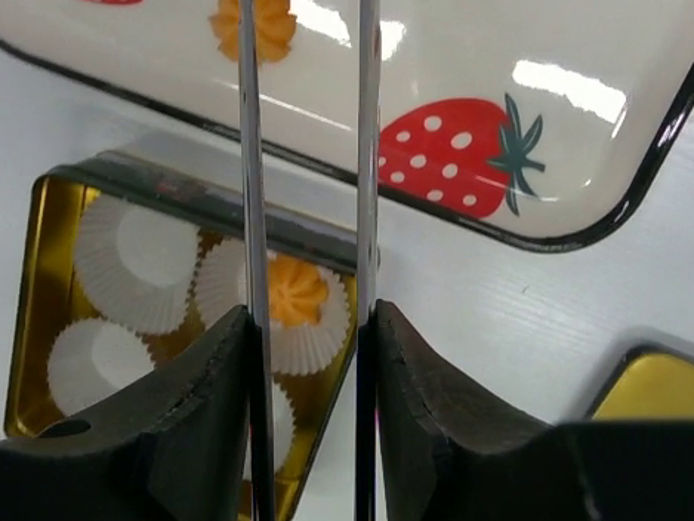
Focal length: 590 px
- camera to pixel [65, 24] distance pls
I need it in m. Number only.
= 0.293
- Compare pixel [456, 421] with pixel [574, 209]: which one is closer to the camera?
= pixel [456, 421]
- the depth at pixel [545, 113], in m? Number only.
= 0.278
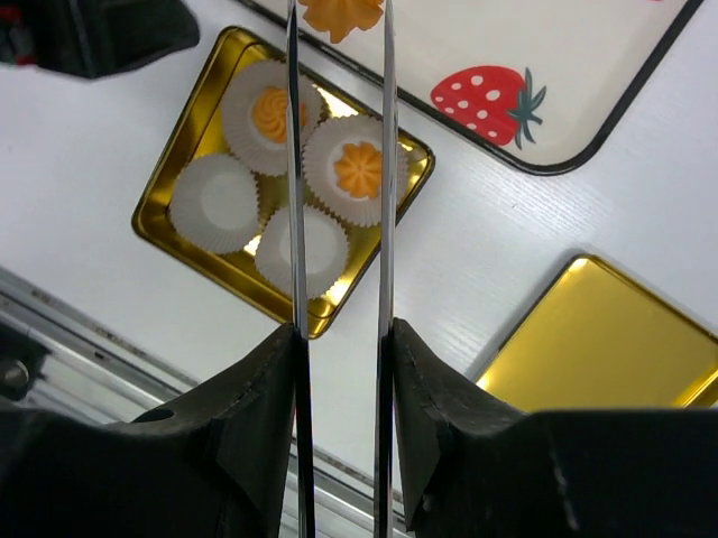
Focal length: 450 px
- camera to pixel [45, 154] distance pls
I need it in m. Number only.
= 0.377
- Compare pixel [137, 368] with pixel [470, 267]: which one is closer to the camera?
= pixel [470, 267]
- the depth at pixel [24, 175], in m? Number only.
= 0.383
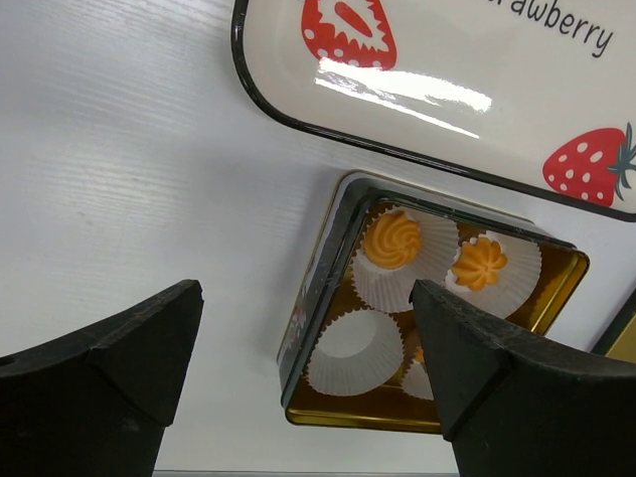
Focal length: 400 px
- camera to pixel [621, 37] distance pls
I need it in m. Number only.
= 0.251
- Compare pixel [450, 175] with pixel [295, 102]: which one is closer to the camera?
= pixel [295, 102]
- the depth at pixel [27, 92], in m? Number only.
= 0.202
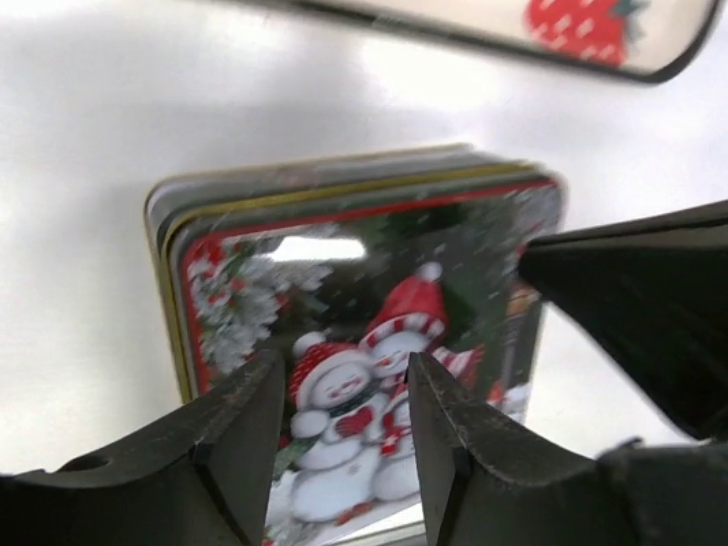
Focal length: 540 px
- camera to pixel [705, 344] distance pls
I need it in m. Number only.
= 0.150
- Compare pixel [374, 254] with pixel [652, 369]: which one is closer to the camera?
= pixel [652, 369]
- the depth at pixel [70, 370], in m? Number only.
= 0.228
